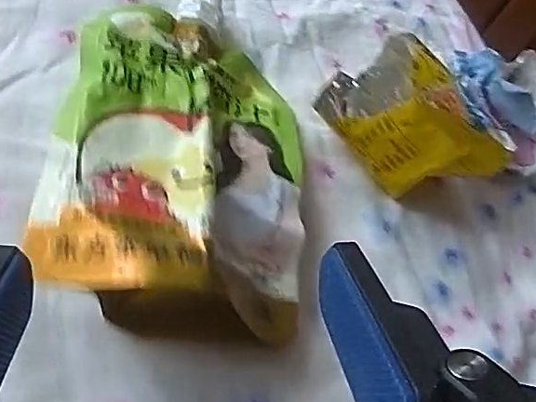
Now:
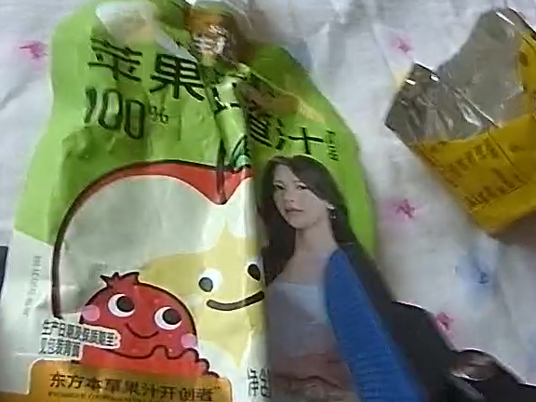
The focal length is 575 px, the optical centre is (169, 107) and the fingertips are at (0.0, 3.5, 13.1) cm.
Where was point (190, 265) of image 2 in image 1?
[166, 164]
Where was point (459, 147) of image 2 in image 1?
[365, 123]
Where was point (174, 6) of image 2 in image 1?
[165, 18]
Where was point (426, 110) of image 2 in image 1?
[347, 105]
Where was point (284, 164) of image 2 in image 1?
[238, 123]
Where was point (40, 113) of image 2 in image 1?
[71, 75]
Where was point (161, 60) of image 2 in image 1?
[153, 48]
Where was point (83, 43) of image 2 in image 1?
[102, 35]
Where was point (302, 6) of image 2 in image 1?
[260, 28]
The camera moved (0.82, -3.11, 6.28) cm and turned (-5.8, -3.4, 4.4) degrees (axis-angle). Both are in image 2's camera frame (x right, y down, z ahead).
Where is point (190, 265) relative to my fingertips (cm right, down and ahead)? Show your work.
In image 1: (166, 164)
Lens distortion: small
With the camera's turn undone = (166, 164) rotated by (5.8, 3.4, -4.4) degrees = (202, 104)
Parallax in y = 104 - 265 = -161 px
Pixels from centre = 104 - 107 = -3 px
Depth = (focal length * move down - pixels from centre * move ahead) / parallax = (575 * (-3.11) - (-3) * 6.28) / (-161) = (-1788.25 - (-18.84)) / (-161) = -1769.41 / (-161) = 11.0 cm
Right of the camera = (x - centre x) * depth / focal length = (190 - 169) * 11.0 / 575 = 0.4 cm
Down from the camera = (y - centre y) * depth / focal length = (265 - 107) * 11.0 / 575 = 3.0 cm
From the fingertips = (right, down, depth) - fingertips = (0.4, 3.0, 11.0) - (0.0, 3.5, 13.1) = (0.4, -0.5, -2.1) cm
Would the fingertips close on that exact spot? yes
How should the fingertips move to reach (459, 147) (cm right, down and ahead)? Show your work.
In image 1: (365, 123)
Lens distortion: significant, but it mostly cancels in the depth
With the camera's turn undone = (365, 123) rotated by (5.8, 3.4, -4.4) degrees = (403, 48)
Parallax in y = 48 - 147 = -99 px
Pixels from centre = 48 - 107 = -59 px
Depth = (focal length * move down - pixels from centre * move ahead) / parallax = (575 * (-3.11) - (-59) * 6.28) / (-99) = (-1788.25 - (-370.52)) / (-99) = -1417.73 / (-99) = 14.3 cm
Right of the camera ~ 7.9 cm
Down from the camera ~ 1.1 cm
From the fingertips = (right, down, depth) - fingertips = (7.9, 1.1, 14.3) - (0.0, 3.5, 13.1) = (7.9, -2.4, 1.2) cm
Would the fingertips close on that exact spot? no
